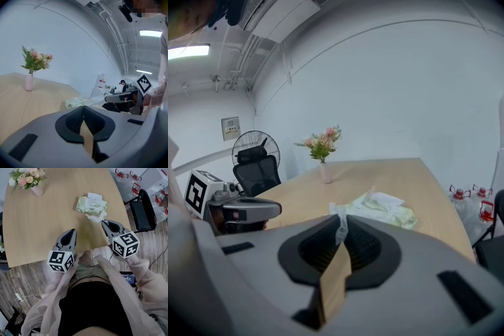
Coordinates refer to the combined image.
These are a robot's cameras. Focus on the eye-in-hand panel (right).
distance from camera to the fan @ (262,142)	126.3 cm.
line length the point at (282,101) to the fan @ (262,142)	73.6 cm.
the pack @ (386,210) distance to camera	19.6 cm.
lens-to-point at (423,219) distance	19.0 cm.
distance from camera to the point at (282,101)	134.7 cm.
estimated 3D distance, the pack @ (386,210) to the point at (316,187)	42.9 cm.
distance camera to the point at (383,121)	73.0 cm.
